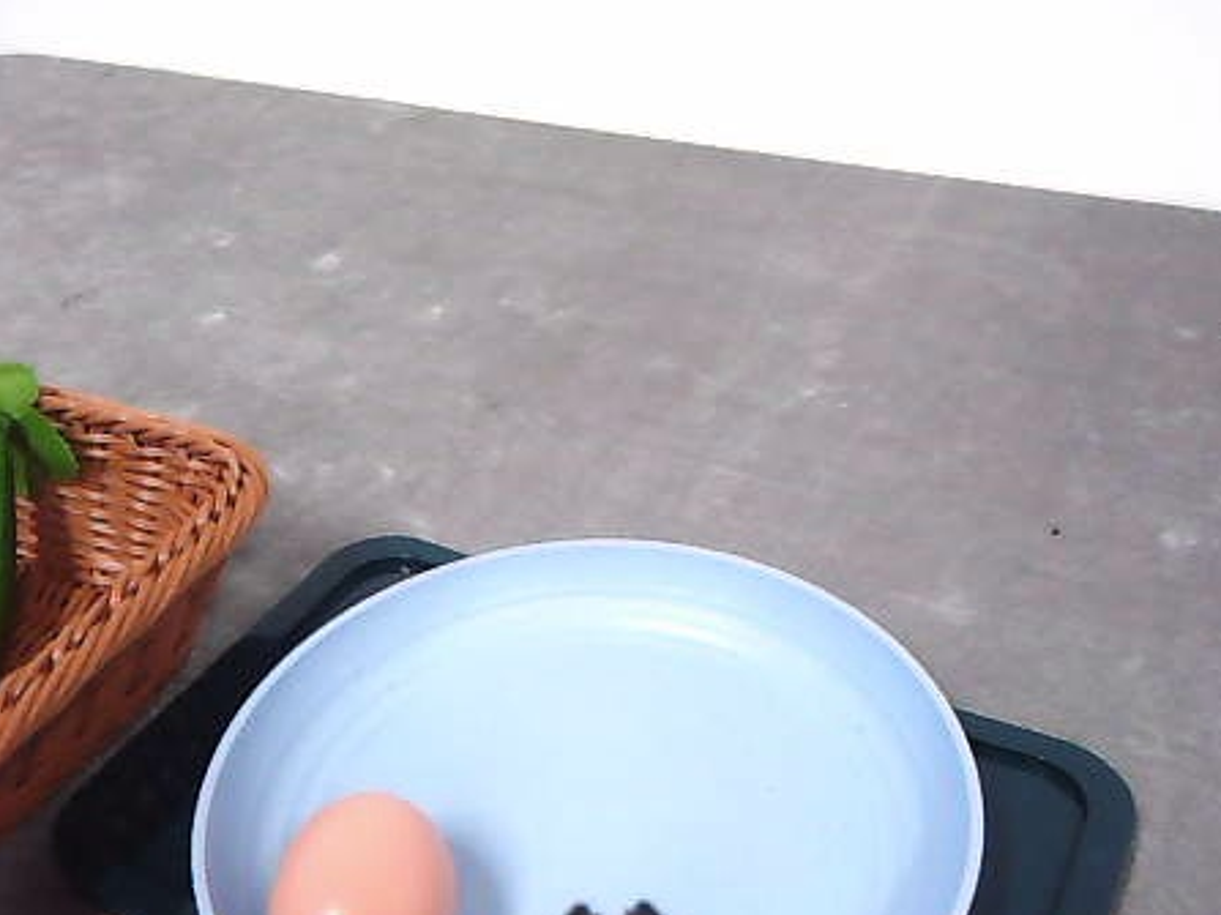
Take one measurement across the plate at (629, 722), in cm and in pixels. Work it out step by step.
True size ≈ 19.3 cm
Opposite edges: (209, 768), (967, 902)
Size in pixels = √((967 − 209)² + (902 − 768)²) = 770 px
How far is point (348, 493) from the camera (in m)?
0.469
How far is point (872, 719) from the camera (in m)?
0.347
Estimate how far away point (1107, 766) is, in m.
0.346
